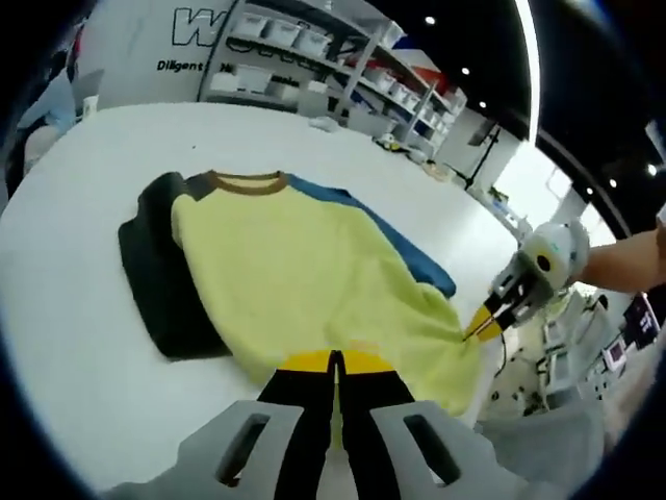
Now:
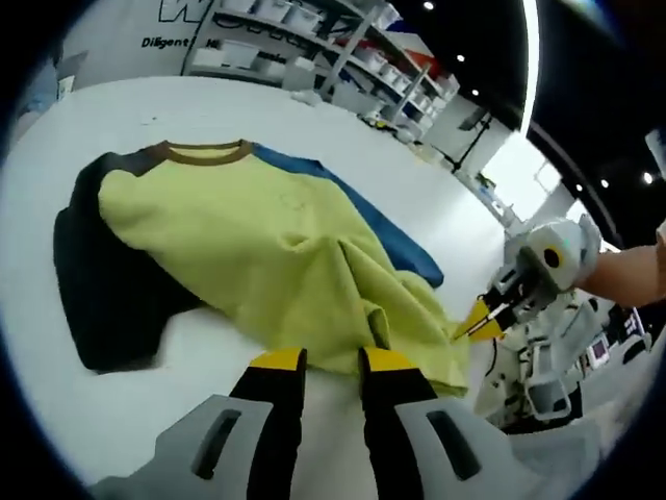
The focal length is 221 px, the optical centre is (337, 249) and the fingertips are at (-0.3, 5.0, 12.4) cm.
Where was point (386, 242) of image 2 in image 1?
[407, 260]
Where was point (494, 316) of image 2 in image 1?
[496, 317]
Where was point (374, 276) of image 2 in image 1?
[398, 292]
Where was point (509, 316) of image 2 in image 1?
[509, 316]
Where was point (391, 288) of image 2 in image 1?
[412, 301]
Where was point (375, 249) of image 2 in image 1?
[399, 265]
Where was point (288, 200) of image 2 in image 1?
[324, 227]
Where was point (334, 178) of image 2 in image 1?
[361, 205]
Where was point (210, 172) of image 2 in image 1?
[256, 201]
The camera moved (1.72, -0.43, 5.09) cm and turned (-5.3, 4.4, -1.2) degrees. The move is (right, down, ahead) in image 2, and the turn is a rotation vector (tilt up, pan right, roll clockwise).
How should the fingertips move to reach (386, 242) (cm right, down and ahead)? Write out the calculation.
Same point in image 1: (407, 260)
Lens distortion: small
Corrected for the turn = (407, 260) rotated by (5.3, -4.4, 1.2) degrees = (389, 241)
Shift in x = 389 - 386 = 3 px, too small to triangulate
Depth: about 25.4 cm
Right of the camera = (x - centre x) * depth / focal length = (386 - 337) * 25.4 / 221 = 5.6 cm
Down from the camera = (y - centre y) * depth / focal length = (242 - 249) * 25.4 / 221 = -0.8 cm
Offset = (right, down, depth) - fingertips = (5.6, -0.8, 25.4) - (-0.3, 5.0, 12.4) = (5.9, -5.8, 13.0) cm
Between the fingers? no
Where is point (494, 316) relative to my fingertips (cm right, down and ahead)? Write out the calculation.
Same point in image 1: (496, 317)
Lens distortion: too large to triangulate
Depth: about 18.8 cm
Right of the camera: about 17.1 cm
Down from the camera: about 7.2 cm
Offset = (right, down, depth) - fingertips = (17.1, 7.2, 18.8) - (-0.3, 5.0, 12.4) = (17.4, 2.2, 6.4) cm
Between the fingers? no
